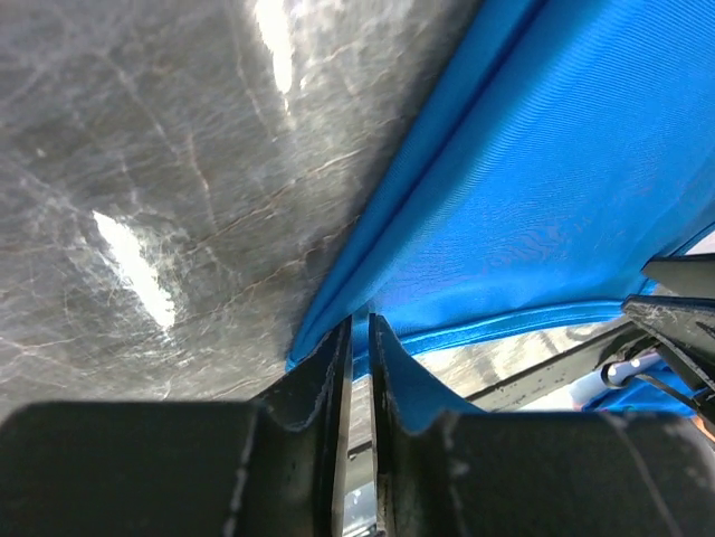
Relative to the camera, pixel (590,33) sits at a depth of 8.3 cm.
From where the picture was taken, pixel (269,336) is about 13.8 cm away.
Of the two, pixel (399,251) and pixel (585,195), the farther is pixel (585,195).
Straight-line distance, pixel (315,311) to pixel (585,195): 10.3 cm.
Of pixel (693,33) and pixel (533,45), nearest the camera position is pixel (533,45).
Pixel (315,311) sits 13.6 cm from the camera.
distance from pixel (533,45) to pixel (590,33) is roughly 1.1 cm
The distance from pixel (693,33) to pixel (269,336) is 14.1 cm.
